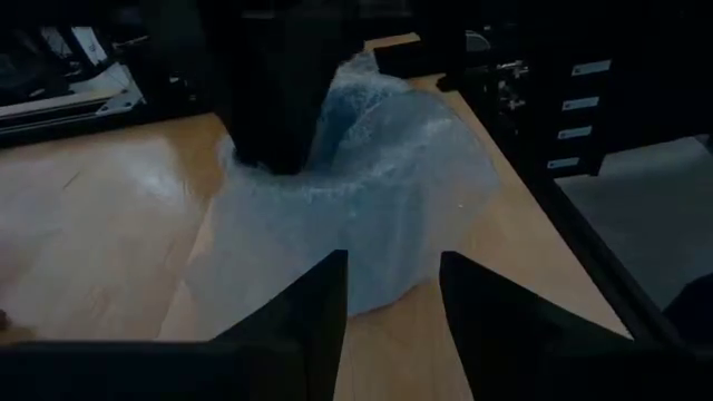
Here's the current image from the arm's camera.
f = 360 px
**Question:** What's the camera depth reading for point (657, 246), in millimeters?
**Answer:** Its depth is about 1028 mm.

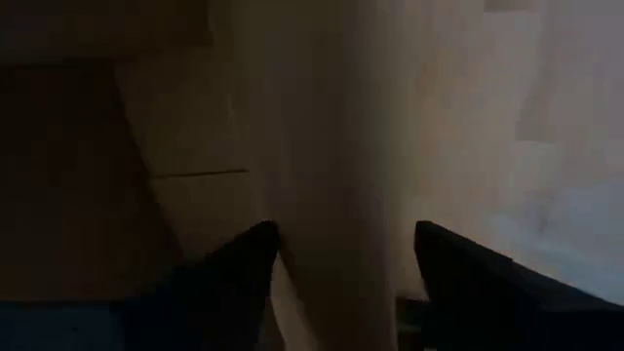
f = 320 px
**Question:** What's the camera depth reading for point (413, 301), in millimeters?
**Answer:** Its depth is about 357 mm.

